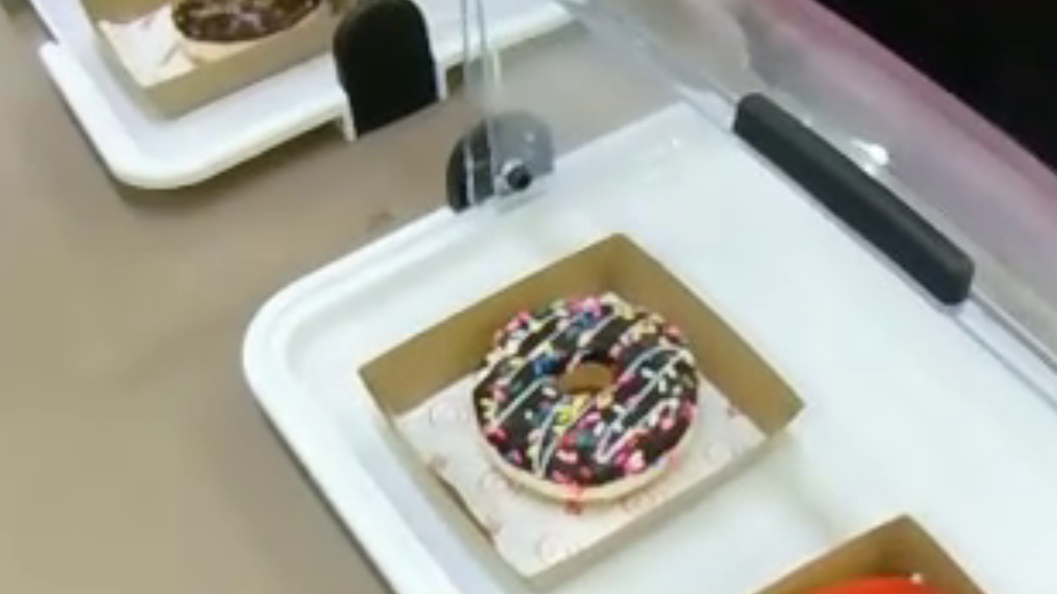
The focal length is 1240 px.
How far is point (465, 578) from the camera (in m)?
0.49
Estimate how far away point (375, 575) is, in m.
0.50
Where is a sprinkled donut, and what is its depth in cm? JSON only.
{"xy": [591, 379], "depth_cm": 52.3}
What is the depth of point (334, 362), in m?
0.55
